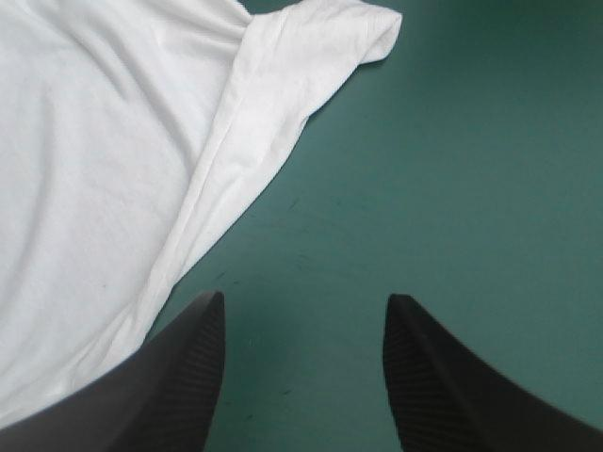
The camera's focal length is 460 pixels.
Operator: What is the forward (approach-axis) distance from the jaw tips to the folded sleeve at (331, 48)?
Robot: Around 34.5 cm
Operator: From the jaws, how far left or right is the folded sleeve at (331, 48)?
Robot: Right 2.5 cm
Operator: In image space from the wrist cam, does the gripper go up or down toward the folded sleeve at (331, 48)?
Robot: Up
